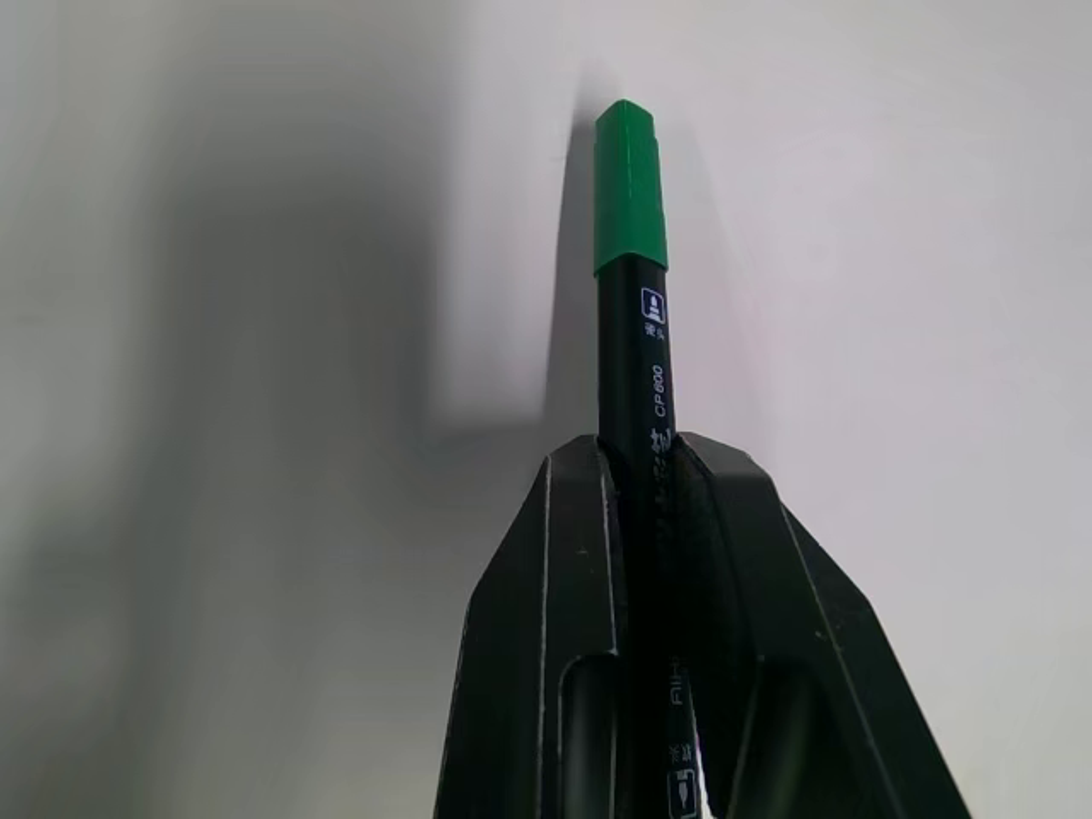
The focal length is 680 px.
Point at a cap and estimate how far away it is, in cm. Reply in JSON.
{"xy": [628, 186], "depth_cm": 10.7}
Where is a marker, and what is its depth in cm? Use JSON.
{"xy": [645, 427], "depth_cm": 9.1}
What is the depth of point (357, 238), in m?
0.117
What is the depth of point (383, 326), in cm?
11.5
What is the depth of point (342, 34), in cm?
12.3
